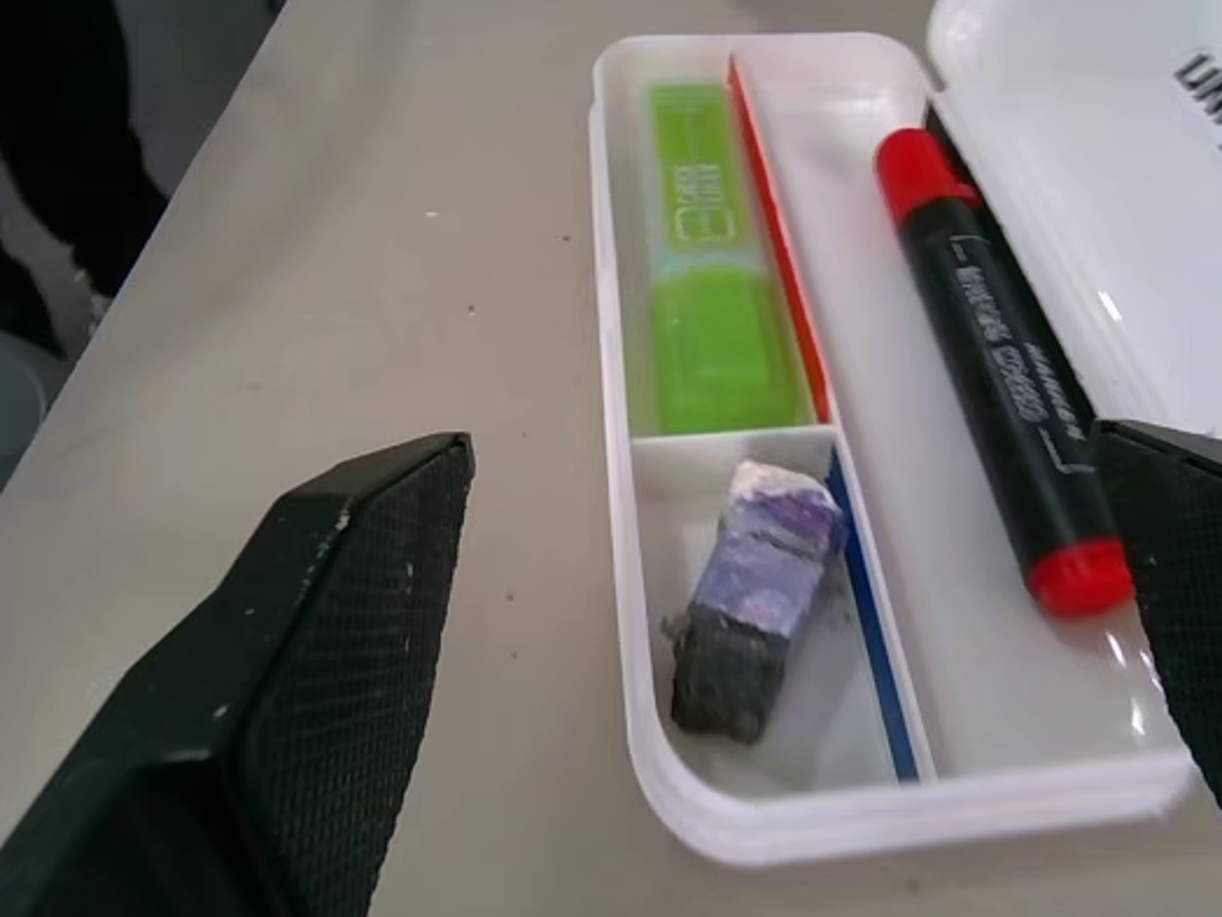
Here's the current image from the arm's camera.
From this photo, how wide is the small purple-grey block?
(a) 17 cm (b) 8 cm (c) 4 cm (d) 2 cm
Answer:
(d)
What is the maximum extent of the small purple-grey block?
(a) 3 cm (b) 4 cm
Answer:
(b)
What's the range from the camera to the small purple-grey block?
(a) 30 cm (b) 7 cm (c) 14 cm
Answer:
(c)
